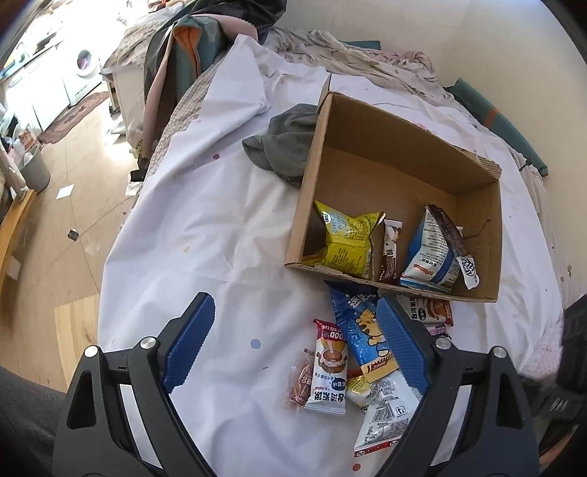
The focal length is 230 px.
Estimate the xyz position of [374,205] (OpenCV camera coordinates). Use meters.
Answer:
(0.111, -0.041, 0.298)

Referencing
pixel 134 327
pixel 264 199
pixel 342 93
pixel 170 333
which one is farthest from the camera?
pixel 342 93

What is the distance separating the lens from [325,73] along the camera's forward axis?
0.639 metres

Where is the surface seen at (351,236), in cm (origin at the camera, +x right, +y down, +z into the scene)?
(5.7, 0.2, 22.5)

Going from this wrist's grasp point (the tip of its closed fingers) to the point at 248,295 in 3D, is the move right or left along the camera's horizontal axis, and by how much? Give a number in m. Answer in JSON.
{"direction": "left", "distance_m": 0.048}

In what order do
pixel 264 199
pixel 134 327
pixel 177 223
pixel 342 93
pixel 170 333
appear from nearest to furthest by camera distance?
pixel 170 333
pixel 134 327
pixel 177 223
pixel 264 199
pixel 342 93

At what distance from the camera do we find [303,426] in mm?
166

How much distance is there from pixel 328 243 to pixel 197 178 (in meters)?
0.205

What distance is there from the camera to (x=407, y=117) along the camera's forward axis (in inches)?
22.31

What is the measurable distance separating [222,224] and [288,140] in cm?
16.4

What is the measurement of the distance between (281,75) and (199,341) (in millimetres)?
558

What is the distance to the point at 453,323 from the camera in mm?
254

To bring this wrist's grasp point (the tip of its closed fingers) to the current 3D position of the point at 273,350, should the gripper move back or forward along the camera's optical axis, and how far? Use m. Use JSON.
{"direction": "forward", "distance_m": 0.076}

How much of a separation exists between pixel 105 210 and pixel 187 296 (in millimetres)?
908

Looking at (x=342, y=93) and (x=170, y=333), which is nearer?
(x=170, y=333)

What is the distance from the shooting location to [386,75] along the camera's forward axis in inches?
26.86

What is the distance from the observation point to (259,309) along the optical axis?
8.82 inches

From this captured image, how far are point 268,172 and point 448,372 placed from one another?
12.58 inches

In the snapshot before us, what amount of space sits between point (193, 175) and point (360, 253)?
244 millimetres

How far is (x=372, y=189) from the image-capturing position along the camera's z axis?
30.1cm

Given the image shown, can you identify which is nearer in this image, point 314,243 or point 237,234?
point 314,243

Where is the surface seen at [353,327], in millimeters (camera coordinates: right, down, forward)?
(58, 91, 204)

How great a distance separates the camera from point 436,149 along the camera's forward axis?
23.6 cm

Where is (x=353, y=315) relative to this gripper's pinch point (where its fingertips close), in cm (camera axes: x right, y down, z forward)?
(5.9, 4.5, 8.2)

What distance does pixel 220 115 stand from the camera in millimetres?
350

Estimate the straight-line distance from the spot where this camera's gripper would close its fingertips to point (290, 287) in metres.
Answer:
0.119

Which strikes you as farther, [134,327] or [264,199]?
[264,199]
